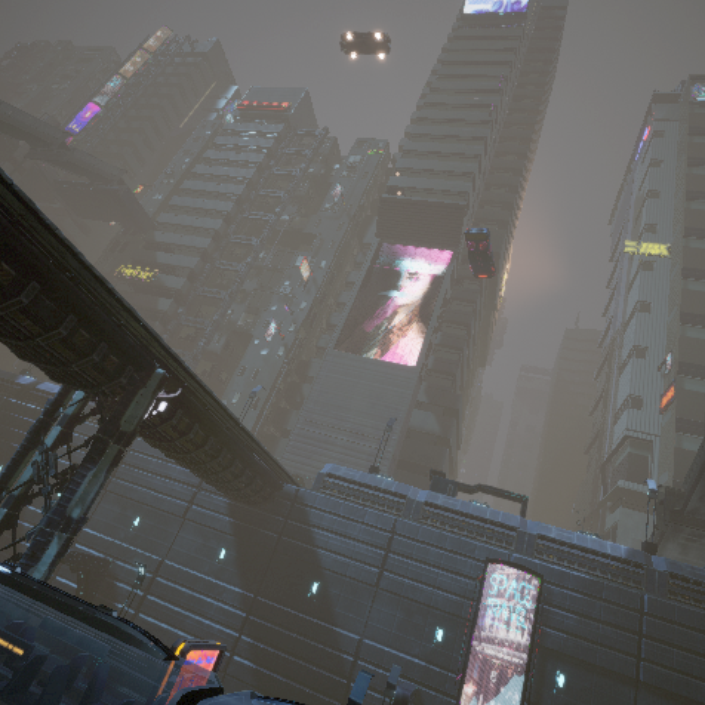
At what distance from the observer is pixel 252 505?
86.5 feet

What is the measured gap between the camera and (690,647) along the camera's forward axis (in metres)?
19.8

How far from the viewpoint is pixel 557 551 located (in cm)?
2340

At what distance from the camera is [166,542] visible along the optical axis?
89.0 feet

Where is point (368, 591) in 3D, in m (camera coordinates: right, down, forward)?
(0.81, 12.25, 23.68)

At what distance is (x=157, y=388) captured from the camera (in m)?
17.2

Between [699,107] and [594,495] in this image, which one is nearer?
[594,495]

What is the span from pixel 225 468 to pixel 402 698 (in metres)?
11.9

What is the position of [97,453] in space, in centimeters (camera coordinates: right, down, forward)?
(-809, 324, 1512)

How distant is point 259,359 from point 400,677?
1294 inches

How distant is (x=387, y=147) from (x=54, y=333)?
192 feet

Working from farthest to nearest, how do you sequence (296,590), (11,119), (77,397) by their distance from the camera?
(11,119) > (296,590) > (77,397)

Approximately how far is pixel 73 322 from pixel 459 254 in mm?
43185

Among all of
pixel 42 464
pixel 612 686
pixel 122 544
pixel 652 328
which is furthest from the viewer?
pixel 652 328

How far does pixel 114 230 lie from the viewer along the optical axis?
7368 cm

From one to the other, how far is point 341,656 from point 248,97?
7201 cm

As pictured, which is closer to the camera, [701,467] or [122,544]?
[701,467]

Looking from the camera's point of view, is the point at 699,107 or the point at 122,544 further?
the point at 699,107

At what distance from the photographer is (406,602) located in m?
23.1

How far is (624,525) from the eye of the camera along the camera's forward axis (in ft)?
131

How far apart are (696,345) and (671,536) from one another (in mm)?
25370

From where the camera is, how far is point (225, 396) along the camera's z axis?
4691 cm

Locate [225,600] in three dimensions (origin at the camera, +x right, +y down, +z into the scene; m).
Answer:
(-6.64, 13.09, 24.57)
